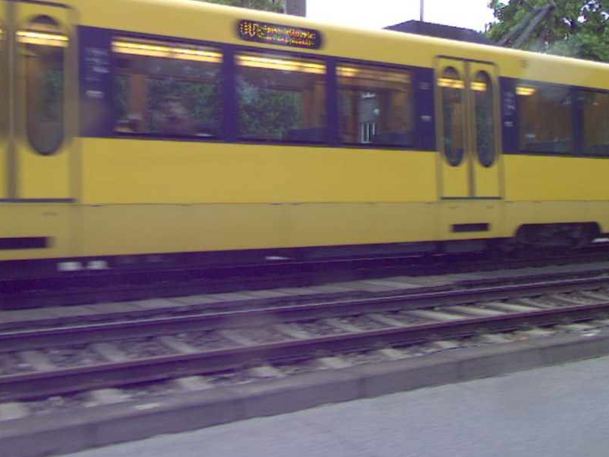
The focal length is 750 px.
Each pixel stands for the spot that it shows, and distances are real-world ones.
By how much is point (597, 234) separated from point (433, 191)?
4.79 m

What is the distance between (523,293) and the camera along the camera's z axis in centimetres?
1060

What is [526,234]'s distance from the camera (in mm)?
13565

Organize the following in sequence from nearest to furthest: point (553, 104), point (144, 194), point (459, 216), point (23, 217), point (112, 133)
1. point (23, 217)
2. point (144, 194)
3. point (112, 133)
4. point (459, 216)
5. point (553, 104)

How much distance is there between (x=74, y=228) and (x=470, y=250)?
30.6 ft

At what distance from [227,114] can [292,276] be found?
2461 millimetres

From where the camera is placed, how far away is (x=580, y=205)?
14012 mm

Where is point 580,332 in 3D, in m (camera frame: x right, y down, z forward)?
(2.42, 0.87, 7.22)

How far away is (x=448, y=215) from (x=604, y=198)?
4.13 metres

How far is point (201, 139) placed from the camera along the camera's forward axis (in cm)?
902

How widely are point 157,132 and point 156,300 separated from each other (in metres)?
1.87

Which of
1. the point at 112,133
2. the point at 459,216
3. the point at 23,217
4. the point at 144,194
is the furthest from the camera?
the point at 459,216

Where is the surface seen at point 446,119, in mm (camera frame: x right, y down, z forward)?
(2116, -1604, 11785)

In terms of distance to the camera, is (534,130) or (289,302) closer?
(289,302)

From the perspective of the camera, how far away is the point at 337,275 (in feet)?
36.6

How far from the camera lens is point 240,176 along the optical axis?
936 centimetres

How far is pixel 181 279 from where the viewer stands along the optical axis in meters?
11.0

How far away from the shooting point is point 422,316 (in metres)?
8.74

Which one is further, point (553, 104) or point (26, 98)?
point (553, 104)

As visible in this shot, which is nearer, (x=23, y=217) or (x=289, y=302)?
(x=23, y=217)

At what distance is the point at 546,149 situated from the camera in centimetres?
1329

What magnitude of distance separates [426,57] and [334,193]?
2729mm

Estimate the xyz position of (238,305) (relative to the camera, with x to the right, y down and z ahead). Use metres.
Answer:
(-0.76, 0.84, 8.59)
